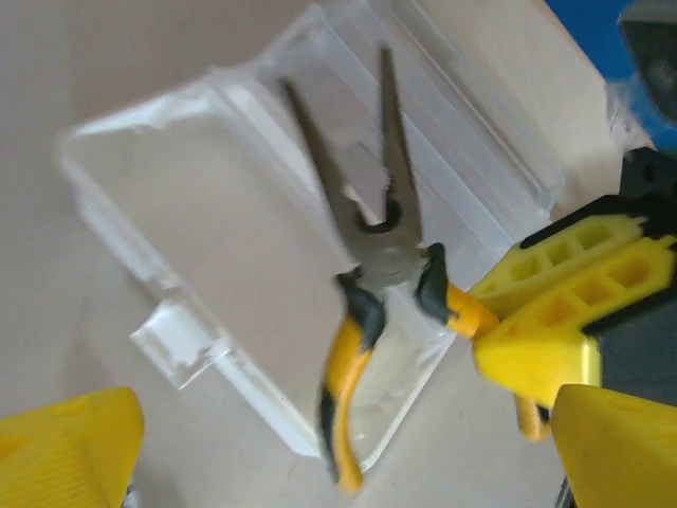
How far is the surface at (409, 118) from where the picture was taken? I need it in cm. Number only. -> 31.8
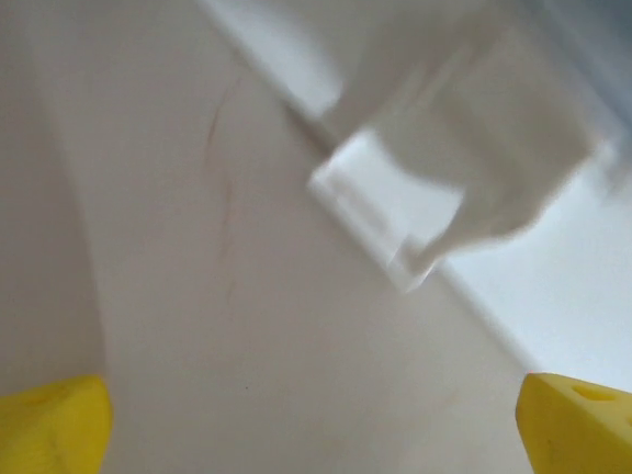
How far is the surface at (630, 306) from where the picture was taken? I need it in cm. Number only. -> 20.2
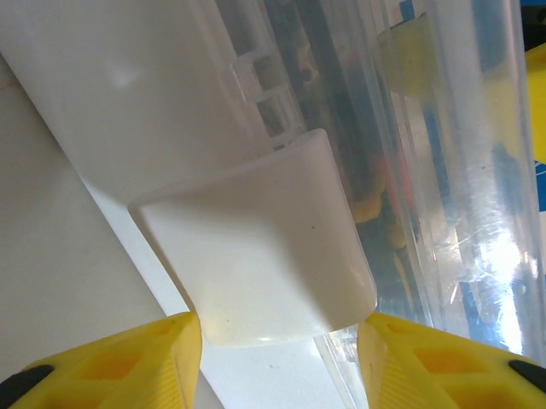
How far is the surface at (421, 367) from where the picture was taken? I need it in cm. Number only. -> 6.2
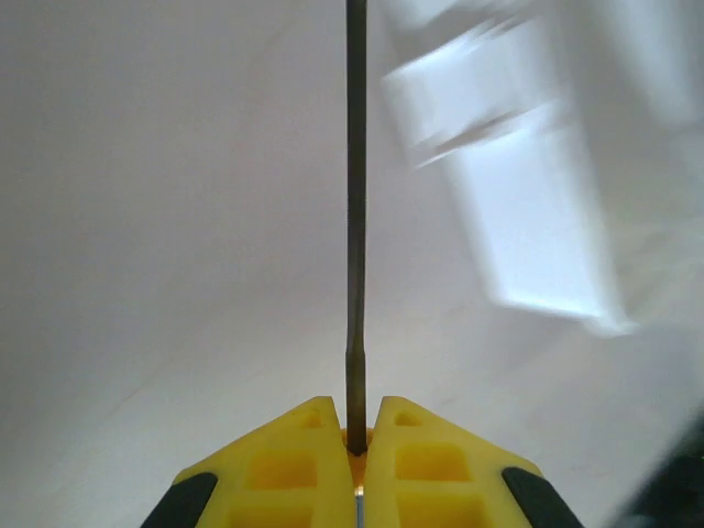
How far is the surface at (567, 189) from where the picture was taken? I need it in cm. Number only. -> 18.0
